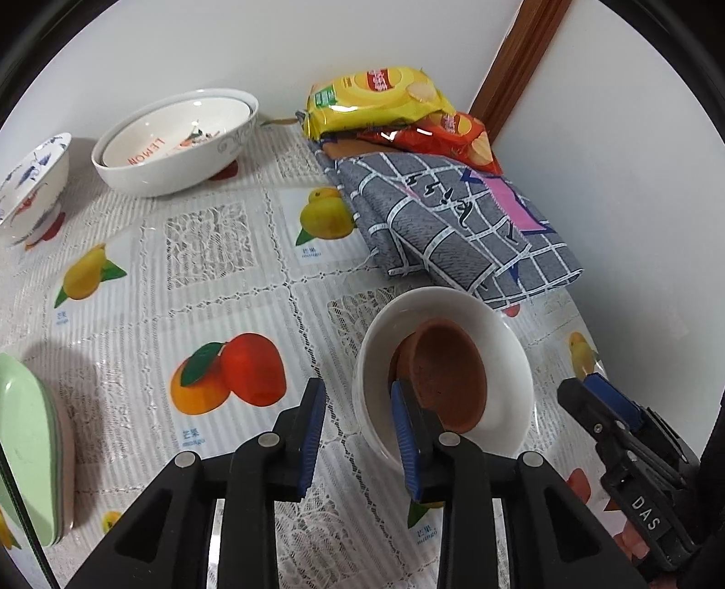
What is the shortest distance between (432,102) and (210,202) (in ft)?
0.911

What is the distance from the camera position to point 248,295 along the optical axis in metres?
0.204

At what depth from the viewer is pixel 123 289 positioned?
0.174 meters

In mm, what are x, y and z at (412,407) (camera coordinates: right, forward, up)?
(18, 94, -40)

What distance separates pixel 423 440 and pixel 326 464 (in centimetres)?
11.3

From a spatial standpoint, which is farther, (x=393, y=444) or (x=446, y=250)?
(x=446, y=250)

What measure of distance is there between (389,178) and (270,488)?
0.259 metres

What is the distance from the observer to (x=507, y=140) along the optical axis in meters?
0.464

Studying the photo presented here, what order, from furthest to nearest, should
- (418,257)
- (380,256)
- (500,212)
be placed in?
(500,212) > (380,256) > (418,257)

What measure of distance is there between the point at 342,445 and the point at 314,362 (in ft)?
0.200

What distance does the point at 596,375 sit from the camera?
146 mm

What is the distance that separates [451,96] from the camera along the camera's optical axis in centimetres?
43.6

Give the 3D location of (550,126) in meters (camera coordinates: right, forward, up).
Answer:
(0.347, 0.365, 0.321)

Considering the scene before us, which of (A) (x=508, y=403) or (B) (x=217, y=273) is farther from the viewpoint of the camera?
(B) (x=217, y=273)

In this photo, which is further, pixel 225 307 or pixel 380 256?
pixel 380 256

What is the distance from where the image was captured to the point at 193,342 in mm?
174

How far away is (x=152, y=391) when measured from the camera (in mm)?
146

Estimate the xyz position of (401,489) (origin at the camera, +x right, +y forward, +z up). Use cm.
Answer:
(2.7, 15.8, -13.3)

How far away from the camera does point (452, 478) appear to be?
0.061 m

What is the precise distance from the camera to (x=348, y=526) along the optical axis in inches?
5.38

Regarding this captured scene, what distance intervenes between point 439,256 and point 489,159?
9.67 inches

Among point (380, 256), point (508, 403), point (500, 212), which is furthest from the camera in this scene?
point (500, 212)

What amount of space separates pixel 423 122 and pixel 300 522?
1.461ft
